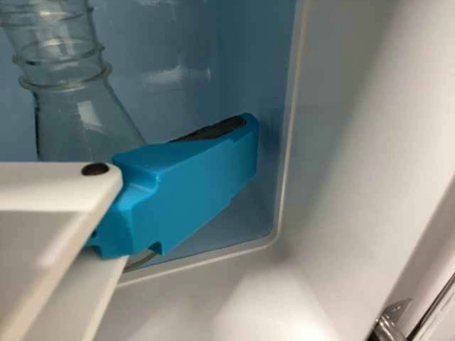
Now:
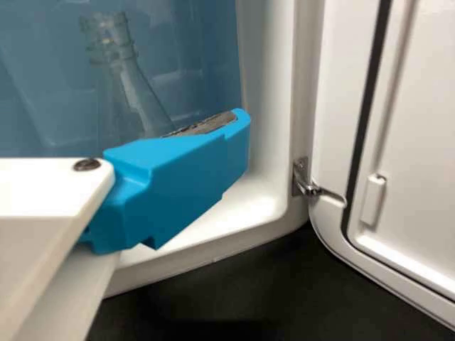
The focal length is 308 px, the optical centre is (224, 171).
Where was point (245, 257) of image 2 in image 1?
out of view
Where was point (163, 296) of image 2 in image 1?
out of view
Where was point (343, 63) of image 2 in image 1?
out of view
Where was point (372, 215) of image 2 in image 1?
out of view
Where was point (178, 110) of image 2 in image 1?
[174, 133]
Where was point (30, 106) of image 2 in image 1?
out of view
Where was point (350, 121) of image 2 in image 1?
out of view
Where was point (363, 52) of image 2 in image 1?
out of view
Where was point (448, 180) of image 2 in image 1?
out of view
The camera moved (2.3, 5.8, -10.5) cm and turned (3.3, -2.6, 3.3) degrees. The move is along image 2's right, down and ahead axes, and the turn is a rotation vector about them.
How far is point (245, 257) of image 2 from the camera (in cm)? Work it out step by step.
Same point in image 1: out of view, so can't triangulate
Estimated depth ~ 24.8 cm
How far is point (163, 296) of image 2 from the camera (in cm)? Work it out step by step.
Same point in image 1: out of view, so can't triangulate
Estimated depth ~ 22.7 cm
